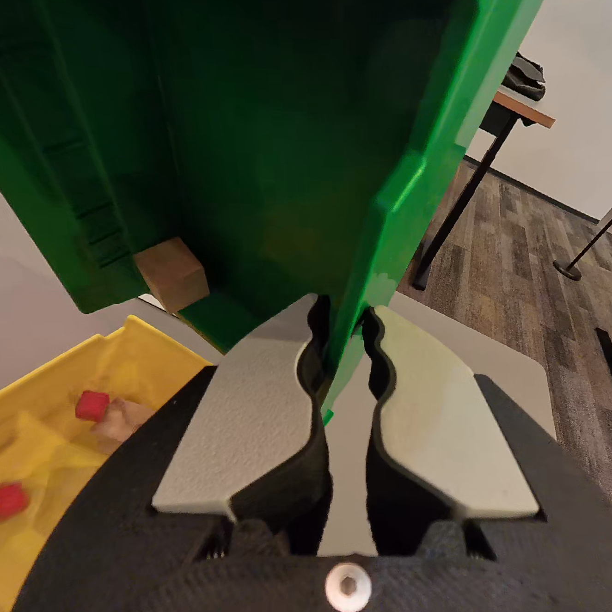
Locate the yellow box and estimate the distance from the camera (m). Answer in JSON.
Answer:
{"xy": [47, 369], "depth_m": 0.324}

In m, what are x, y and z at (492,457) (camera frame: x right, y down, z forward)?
(0.036, 0.029, 0.066)

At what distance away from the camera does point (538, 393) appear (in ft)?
2.00

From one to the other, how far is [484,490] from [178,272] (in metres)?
0.24

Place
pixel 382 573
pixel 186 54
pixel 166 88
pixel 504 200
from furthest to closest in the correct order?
pixel 504 200 → pixel 166 88 → pixel 186 54 → pixel 382 573

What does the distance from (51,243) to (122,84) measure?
0.312 feet

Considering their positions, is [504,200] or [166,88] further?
[504,200]

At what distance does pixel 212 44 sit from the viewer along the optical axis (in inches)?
6.79

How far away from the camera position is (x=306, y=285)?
21.6cm

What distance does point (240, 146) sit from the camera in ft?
0.64

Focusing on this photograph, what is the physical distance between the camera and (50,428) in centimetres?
35.3

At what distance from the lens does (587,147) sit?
367.6 centimetres

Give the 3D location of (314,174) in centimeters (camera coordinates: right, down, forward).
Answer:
(0.5, -6.0, 17.7)

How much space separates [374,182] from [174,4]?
0.12 m

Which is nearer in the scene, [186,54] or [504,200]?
[186,54]

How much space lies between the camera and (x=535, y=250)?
2945 mm

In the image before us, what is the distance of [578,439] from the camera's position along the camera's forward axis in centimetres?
151.0

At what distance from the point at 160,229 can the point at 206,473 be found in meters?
0.23
